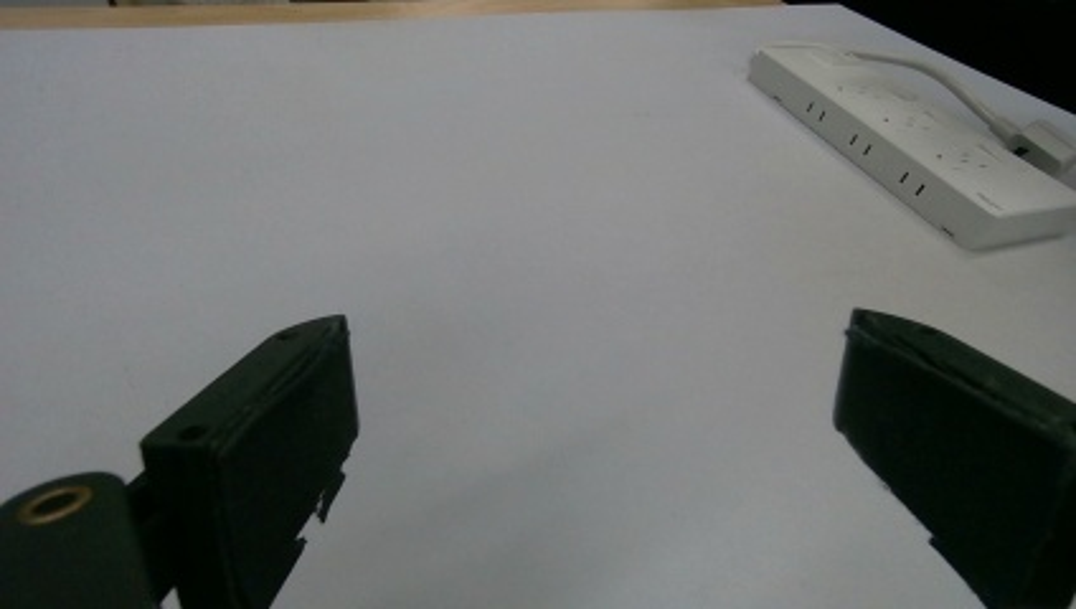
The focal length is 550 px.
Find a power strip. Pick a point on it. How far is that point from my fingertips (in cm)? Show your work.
Where the fingertips would meet: pixel (588, 336), depth: about 11.2 cm
Power strip: pixel (909, 138), depth: about 33.5 cm
Ahead = object depth - fingertip depth = 33.5 - 11.2 = 22.3 cm
Right of the fingertips: about 21.9 cm
Down from the fingertips: about -10.8 cm
Total distance = sqrt(ahead^2 + right^2 + down^2) = sqrt(22.3^2 + 21.9^2 + (-10.8)^2) = 33.1 cm
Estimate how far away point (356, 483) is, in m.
0.158
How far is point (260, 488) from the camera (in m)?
0.063
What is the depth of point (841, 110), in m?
0.357
